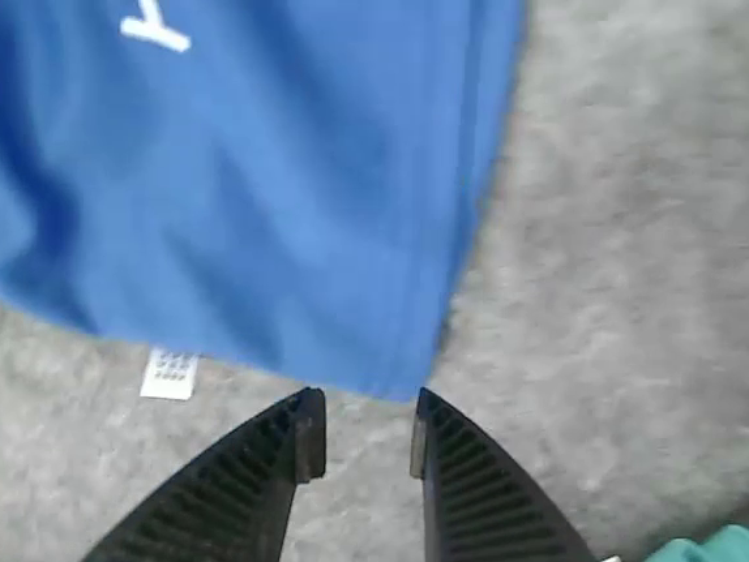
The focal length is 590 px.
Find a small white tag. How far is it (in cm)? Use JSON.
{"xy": [170, 370], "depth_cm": 20.2}
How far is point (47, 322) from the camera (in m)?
0.196
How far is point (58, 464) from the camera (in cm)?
22.3
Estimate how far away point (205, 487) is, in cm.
9.9
